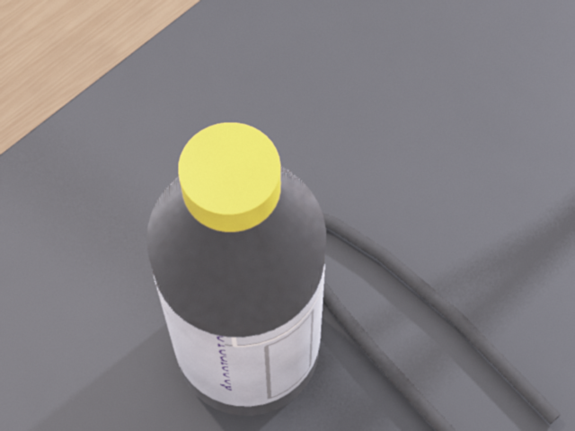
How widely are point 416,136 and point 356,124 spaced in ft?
0.091

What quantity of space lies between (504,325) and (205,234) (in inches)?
7.48

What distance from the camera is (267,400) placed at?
1.646 ft

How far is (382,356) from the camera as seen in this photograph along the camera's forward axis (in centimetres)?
51.9

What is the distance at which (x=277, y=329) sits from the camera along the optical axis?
426 millimetres

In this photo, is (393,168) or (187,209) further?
(393,168)

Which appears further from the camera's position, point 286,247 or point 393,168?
point 393,168

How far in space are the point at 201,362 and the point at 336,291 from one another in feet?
0.312

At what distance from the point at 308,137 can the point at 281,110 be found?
0.060 feet

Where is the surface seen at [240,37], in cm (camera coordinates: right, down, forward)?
(-2.2, -8.3, 59.0)

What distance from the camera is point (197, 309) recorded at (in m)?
0.409

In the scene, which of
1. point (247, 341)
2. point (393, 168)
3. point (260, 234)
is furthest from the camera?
point (393, 168)

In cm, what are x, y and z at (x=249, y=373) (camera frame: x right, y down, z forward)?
(-1.4, 5.8, 46.3)

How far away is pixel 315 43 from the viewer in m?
0.589

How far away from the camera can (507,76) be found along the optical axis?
1.907 feet

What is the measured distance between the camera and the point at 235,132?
0.378 m

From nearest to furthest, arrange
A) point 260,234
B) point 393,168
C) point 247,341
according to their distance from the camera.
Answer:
point 260,234 < point 247,341 < point 393,168

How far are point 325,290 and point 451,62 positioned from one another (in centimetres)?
13.0

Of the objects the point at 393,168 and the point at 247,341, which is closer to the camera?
the point at 247,341

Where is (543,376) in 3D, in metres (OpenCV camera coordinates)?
(0.106, 0.067, 0.524)

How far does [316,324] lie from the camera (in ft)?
1.540

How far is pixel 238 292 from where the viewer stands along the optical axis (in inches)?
15.79

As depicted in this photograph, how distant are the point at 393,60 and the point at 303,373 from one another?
0.164 m
